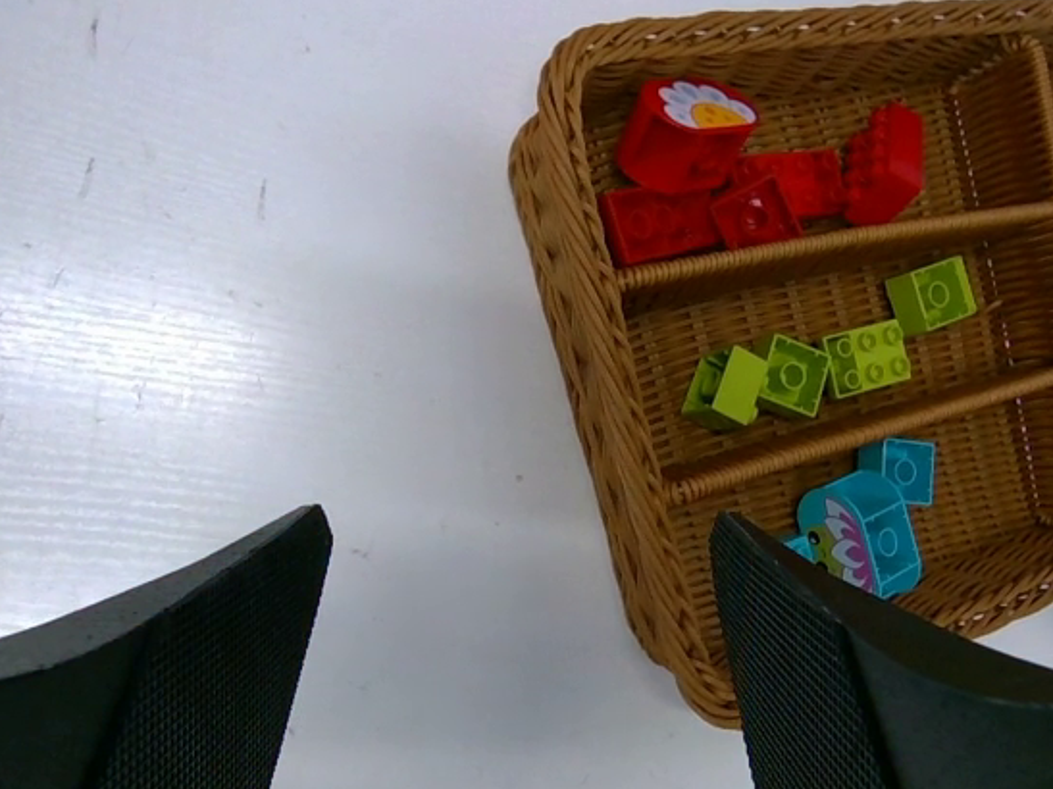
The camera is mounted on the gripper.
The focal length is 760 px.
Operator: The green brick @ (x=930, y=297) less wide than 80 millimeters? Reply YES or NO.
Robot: YES
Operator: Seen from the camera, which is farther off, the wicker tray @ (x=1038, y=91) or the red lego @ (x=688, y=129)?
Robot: The wicker tray is the farther one.
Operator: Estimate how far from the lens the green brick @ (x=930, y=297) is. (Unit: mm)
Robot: It's about 383 millimeters away.
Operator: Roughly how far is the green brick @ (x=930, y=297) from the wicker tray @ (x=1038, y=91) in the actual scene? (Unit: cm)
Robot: I get 11.3 centimeters.
